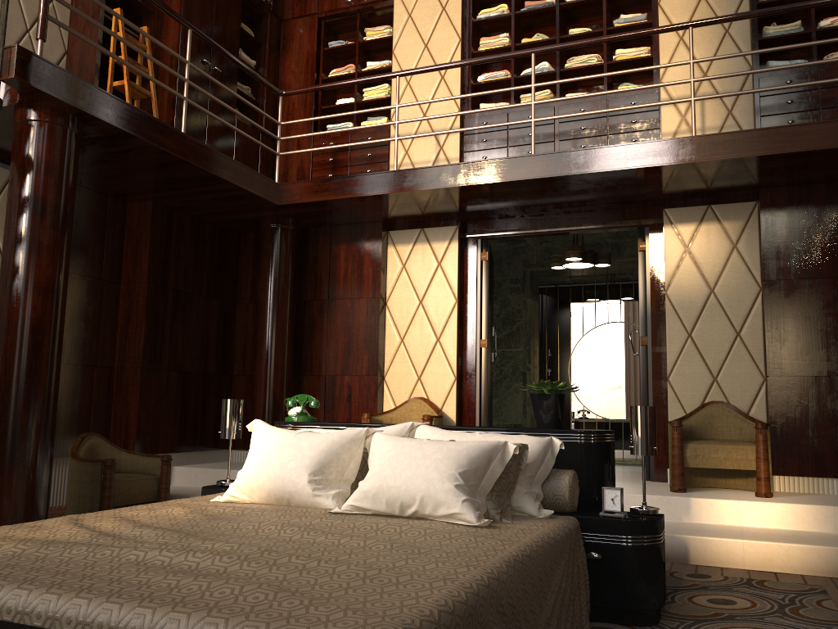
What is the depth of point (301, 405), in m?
3.431
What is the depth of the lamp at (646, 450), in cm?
268.1
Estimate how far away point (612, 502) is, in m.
2.569
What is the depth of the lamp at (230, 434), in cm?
333.1
